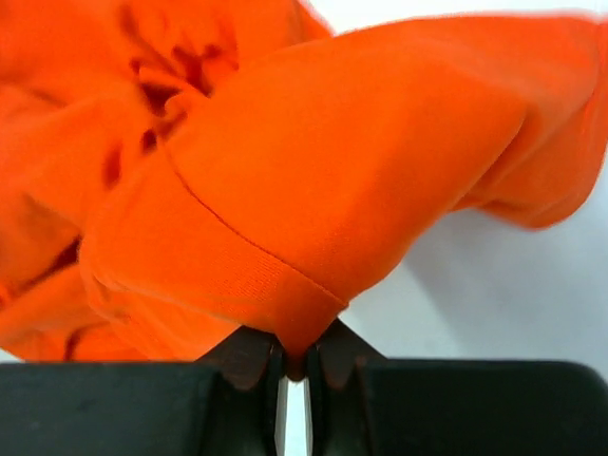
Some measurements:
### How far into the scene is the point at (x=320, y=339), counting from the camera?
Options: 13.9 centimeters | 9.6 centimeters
9.6 centimeters

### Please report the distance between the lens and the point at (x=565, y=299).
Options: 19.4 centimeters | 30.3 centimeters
19.4 centimeters

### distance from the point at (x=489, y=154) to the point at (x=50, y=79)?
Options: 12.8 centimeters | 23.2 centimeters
23.2 centimeters

